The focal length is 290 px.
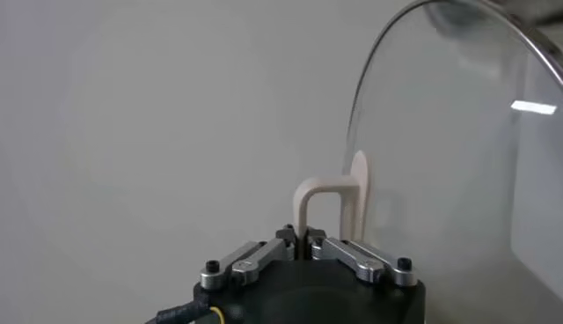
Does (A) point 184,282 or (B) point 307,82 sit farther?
(A) point 184,282

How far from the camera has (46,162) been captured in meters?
0.704

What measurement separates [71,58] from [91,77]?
5.4 centimetres

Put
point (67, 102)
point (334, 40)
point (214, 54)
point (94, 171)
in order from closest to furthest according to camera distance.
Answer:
point (334, 40) → point (214, 54) → point (67, 102) → point (94, 171)

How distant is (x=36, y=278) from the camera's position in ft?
2.785

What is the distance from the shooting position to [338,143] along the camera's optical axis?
1.894 feet

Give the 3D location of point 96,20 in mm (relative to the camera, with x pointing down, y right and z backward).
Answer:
(-287, -376, -571)

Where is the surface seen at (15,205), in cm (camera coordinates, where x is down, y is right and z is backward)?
(10.9, -72.1, -76.7)

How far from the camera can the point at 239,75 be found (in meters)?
0.562

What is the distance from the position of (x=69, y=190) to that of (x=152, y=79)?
1.255ft

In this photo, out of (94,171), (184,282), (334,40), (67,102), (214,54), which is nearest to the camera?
(334,40)

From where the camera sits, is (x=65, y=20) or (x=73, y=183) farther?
(x=73, y=183)

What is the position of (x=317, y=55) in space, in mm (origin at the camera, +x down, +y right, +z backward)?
(-201, 60, -529)

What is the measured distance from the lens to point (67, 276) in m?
0.823

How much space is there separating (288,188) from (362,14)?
1.184 ft

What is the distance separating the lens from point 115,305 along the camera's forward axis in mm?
831

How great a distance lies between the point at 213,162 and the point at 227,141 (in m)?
0.060

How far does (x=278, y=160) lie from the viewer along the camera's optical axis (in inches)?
23.98

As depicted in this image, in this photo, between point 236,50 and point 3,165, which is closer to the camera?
point 236,50

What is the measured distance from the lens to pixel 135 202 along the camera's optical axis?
2.302 feet

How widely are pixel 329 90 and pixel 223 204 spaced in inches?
13.53

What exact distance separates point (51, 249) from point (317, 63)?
86.8 centimetres

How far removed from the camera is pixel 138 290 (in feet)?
2.608
